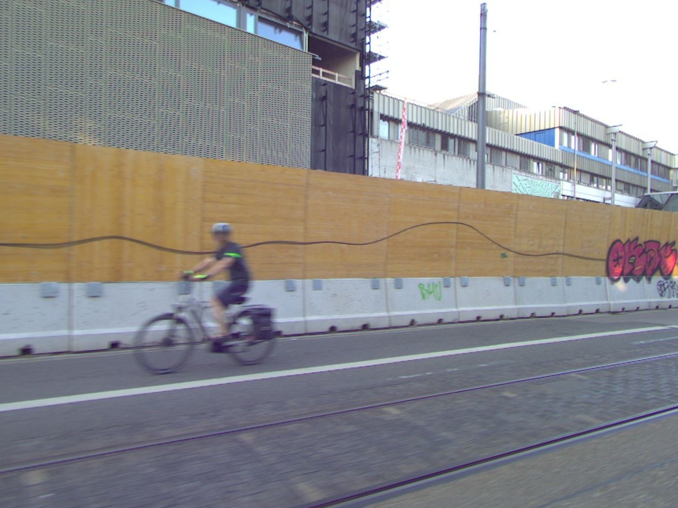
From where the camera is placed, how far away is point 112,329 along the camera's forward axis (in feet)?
24.4

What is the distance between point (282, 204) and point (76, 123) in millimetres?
16117

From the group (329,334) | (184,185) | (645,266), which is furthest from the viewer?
(645,266)

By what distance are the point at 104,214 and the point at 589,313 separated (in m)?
12.1

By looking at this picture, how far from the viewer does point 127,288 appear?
765cm

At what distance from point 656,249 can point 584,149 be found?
45.2 m

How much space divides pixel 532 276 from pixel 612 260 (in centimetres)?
364

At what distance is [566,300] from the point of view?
45.5 ft

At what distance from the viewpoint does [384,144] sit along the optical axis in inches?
1355

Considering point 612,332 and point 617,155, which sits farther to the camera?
point 617,155

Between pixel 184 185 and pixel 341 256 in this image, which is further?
pixel 341 256

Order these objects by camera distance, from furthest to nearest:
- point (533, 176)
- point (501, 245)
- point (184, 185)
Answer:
1. point (533, 176)
2. point (501, 245)
3. point (184, 185)

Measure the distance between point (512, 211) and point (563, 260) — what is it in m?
2.49

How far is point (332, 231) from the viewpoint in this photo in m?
9.79

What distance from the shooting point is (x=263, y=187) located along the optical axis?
8.88 m

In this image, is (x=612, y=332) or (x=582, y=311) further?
(x=582, y=311)

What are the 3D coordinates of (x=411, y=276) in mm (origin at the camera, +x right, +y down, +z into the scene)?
(1575, 474, 10960)

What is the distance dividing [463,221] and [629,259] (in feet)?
23.4

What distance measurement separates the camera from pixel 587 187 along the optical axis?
5713cm

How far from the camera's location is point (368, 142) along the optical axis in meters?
33.5

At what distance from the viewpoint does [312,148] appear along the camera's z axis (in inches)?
1184

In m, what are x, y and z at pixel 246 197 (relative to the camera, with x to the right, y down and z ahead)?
(-1.66, -0.96, 8.77)

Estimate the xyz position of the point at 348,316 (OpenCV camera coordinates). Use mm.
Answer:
(185, 1186, 9867)
